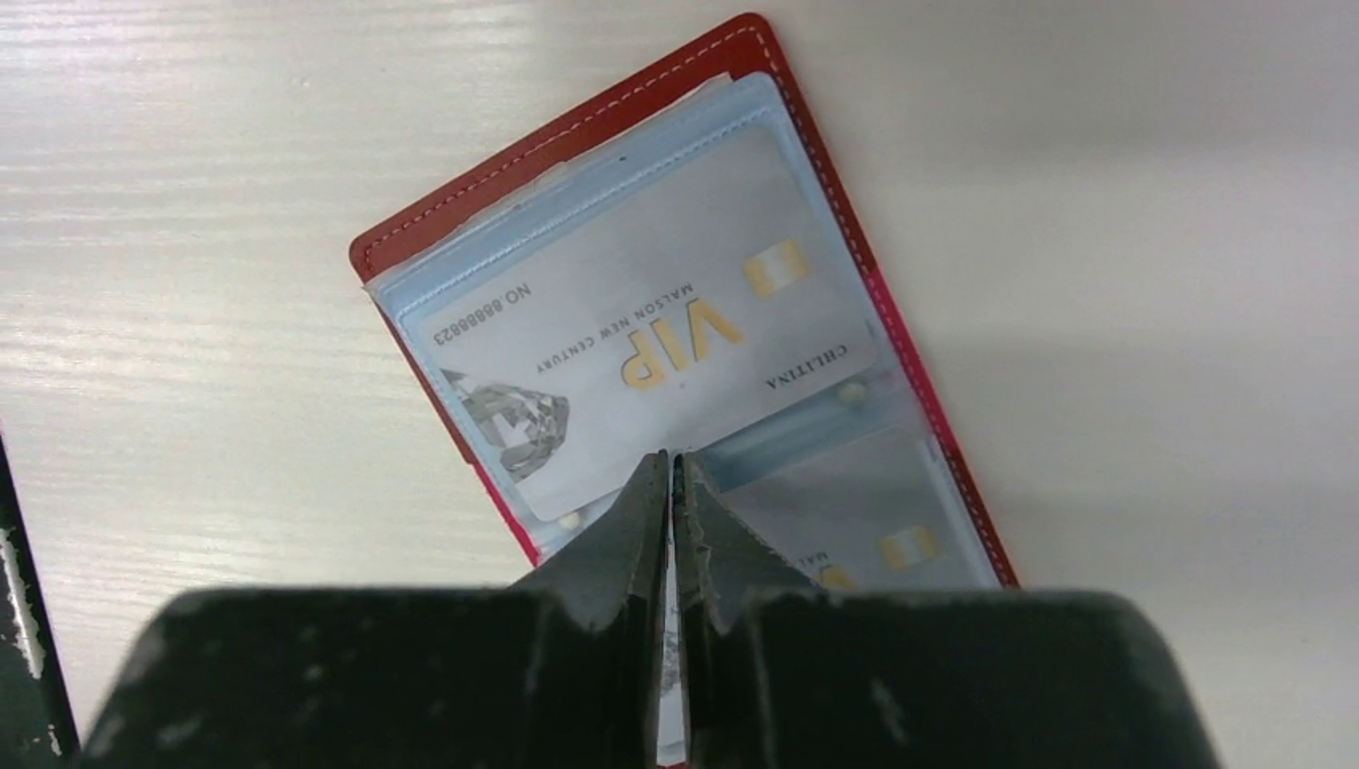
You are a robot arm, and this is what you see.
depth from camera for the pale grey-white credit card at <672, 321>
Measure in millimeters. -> 149mm
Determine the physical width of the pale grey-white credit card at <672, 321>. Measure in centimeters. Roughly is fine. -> 6cm
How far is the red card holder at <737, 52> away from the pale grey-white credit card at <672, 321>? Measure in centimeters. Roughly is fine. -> 6cm
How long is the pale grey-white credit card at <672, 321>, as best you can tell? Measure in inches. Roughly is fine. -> 3in
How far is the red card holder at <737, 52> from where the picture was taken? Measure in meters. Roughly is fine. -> 0.14m
